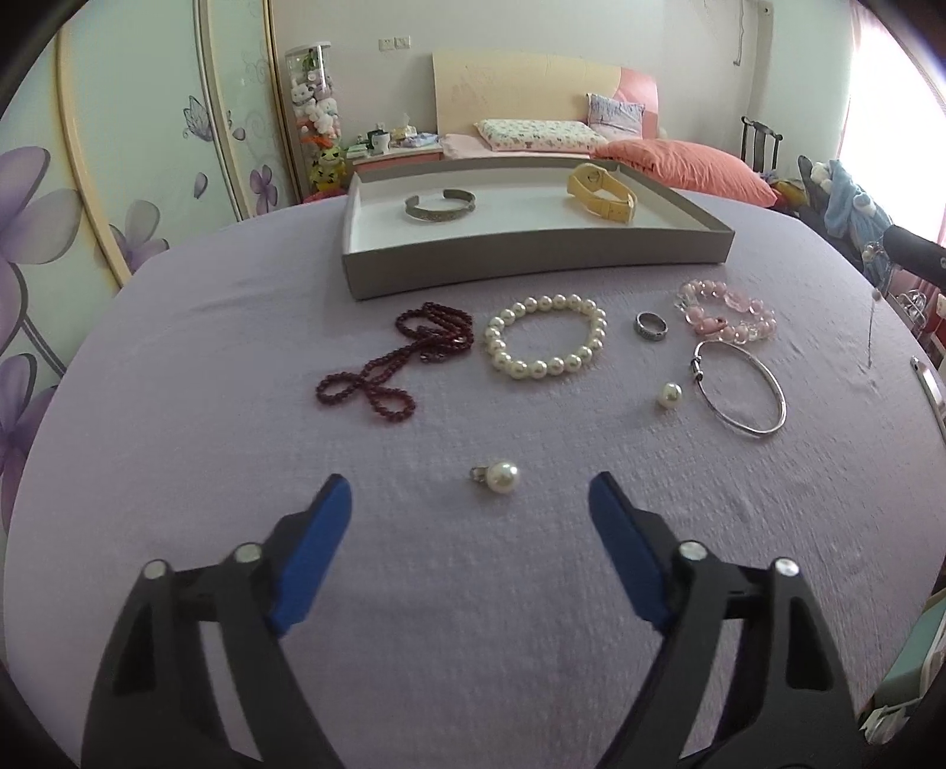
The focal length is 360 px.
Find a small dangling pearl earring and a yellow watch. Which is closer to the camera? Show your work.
Small dangling pearl earring: pixel (501, 476), depth ≈ 13.7 cm
Yellow watch: pixel (589, 177), depth ≈ 32.3 cm
Comparison: 13.7 < 32.3
Answer: small dangling pearl earring
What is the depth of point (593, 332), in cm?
19.3
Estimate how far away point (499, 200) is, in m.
0.329
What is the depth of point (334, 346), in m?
0.196
